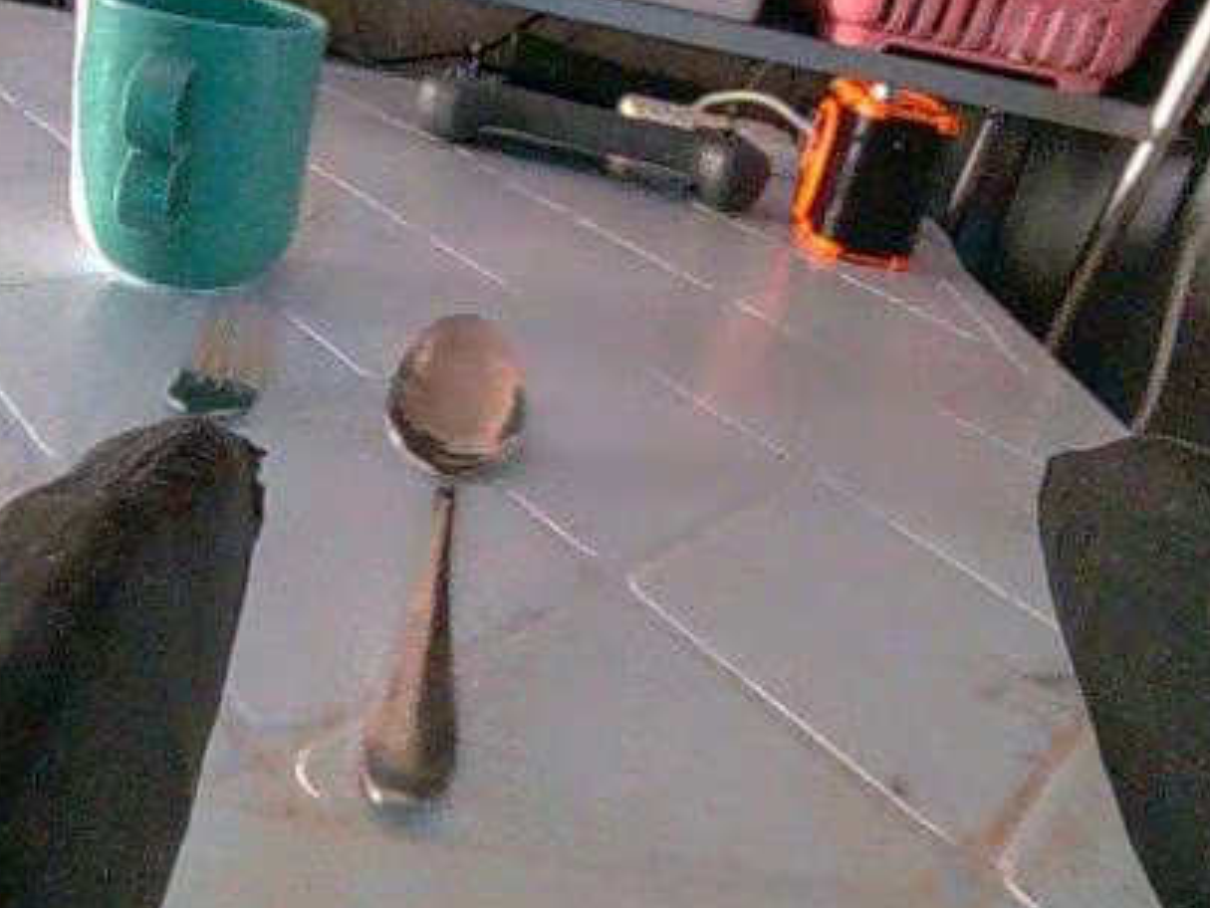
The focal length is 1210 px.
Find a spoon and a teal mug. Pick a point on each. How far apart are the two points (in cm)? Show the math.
Spoon: pixel (455, 401), depth ≈ 35.9 cm
Teal mug: pixel (198, 79), depth ≈ 37.4 cm
Difference in the image plane ≈ 12.9 cm
Depth difference = 37.4 − 35.9 = 1.5 cm
Total distance = √(difference in the image plane² + depth difference²) = √(12.9² + 1.5²) = 13.0 cm
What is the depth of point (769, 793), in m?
0.251
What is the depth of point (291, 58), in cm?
38.7
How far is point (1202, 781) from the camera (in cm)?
7.9
